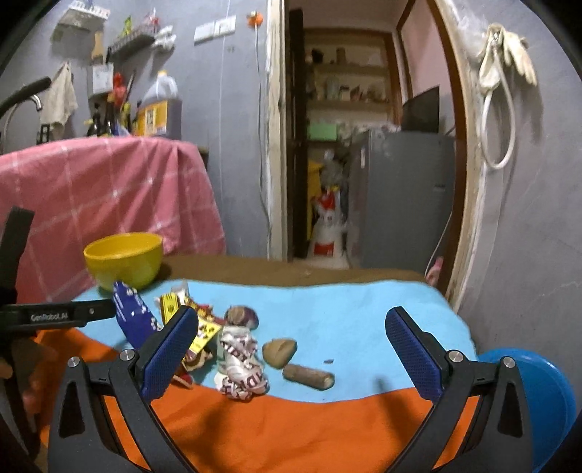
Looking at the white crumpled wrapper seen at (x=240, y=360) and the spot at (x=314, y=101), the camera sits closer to the white crumpled wrapper seen at (x=240, y=360).
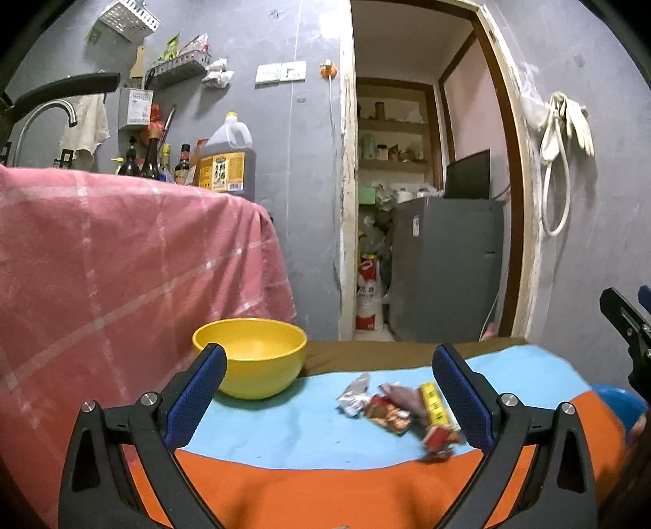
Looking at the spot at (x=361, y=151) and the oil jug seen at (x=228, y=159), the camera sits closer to the oil jug seen at (x=228, y=159).
